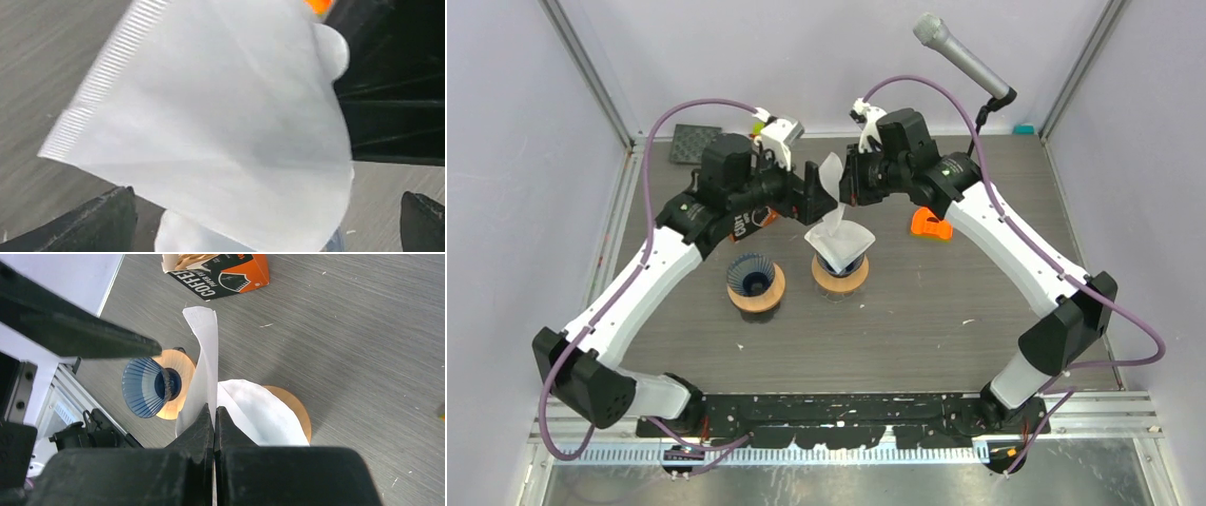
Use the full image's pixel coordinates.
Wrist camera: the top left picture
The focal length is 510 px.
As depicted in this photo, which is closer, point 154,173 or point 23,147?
point 154,173

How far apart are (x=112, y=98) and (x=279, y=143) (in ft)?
0.178

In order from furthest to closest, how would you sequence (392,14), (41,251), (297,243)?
(297,243) > (392,14) > (41,251)

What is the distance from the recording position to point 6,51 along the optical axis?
0.461 metres

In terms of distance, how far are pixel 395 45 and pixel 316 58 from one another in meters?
0.022

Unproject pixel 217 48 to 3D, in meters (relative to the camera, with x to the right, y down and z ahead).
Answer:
(-0.001, -0.022, 0.147)

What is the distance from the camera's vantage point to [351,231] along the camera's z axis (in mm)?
470

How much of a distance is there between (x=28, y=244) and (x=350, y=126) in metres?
0.100

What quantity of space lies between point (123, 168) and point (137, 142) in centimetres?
1.0

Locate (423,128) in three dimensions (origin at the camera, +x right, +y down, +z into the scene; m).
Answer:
(0.064, 0.001, 0.154)

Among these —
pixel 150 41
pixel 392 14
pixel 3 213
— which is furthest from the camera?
pixel 3 213

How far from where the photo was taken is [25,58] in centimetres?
46.2

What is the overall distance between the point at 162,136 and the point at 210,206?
0.033m

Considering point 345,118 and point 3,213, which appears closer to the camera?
point 345,118

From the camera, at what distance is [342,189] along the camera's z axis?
17.5cm

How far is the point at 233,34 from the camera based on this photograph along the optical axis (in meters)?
0.145

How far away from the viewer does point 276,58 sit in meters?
0.147

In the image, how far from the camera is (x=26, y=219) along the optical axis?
418mm

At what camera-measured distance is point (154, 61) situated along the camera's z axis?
150mm

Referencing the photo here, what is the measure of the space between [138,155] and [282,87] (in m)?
0.051

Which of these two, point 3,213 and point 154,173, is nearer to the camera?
point 154,173

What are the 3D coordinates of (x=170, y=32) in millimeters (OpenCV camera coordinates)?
(-14, -26, 146)

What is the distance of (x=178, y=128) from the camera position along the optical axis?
0.162m
